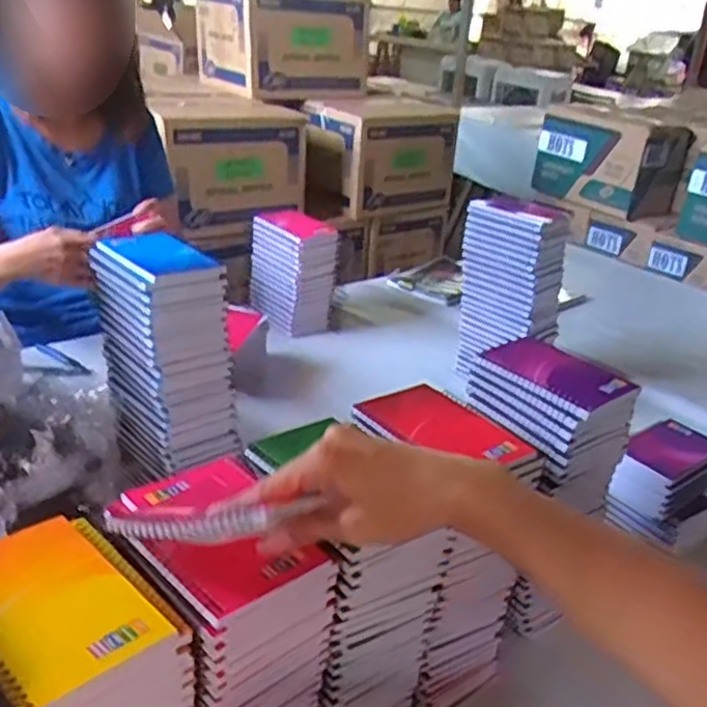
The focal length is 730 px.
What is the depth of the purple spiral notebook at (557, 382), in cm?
66.8
